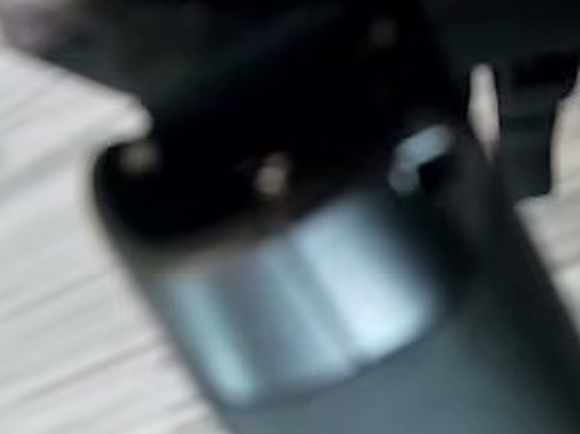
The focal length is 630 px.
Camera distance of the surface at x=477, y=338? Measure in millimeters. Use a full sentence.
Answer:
Seen from the camera, the surface at x=477, y=338 lies at a depth of 61mm.
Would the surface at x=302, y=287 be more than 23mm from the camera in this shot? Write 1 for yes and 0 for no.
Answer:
1
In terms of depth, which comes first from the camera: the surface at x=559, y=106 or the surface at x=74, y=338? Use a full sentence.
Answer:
Of the surface at x=559, y=106 and the surface at x=74, y=338, the shallower in depth is the surface at x=559, y=106.
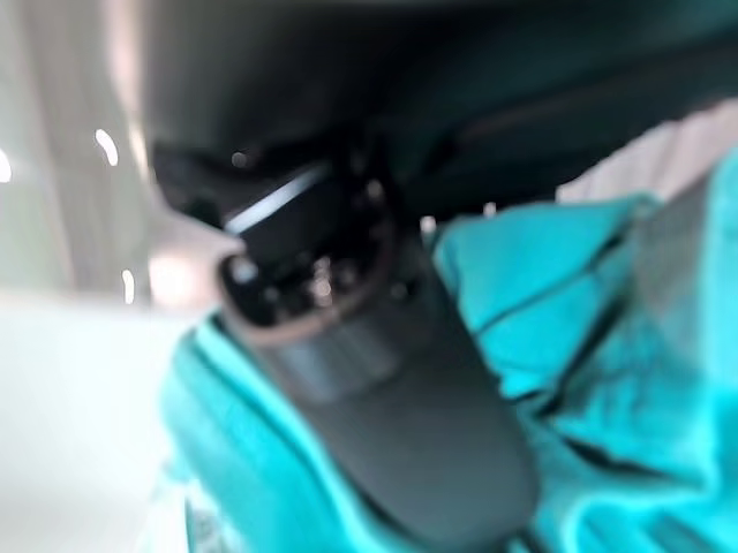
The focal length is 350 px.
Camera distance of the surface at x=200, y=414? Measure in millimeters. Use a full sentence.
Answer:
Seen from the camera, the surface at x=200, y=414 lies at a depth of 90mm.
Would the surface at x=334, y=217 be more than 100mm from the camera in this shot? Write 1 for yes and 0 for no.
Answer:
0
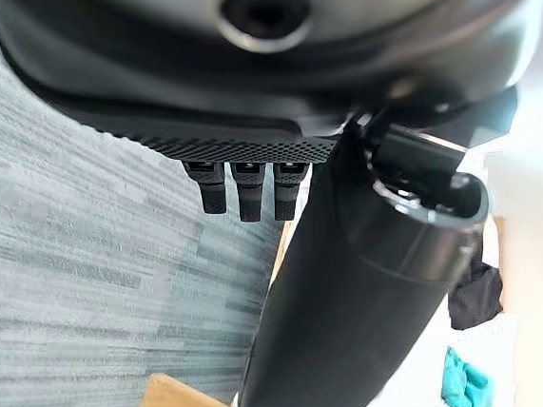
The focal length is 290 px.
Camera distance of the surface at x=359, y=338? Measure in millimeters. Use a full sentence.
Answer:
Seen from the camera, the surface at x=359, y=338 lies at a depth of 61mm.
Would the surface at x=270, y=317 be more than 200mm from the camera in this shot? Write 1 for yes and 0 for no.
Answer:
0
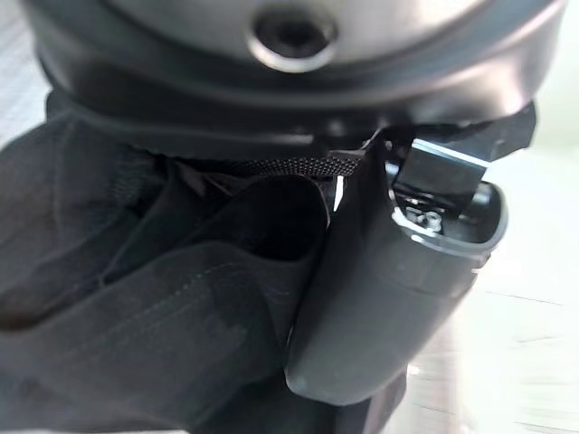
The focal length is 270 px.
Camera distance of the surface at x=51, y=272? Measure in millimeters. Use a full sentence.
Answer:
Seen from the camera, the surface at x=51, y=272 lies at a depth of 76mm.
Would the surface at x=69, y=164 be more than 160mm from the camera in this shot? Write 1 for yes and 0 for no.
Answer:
0
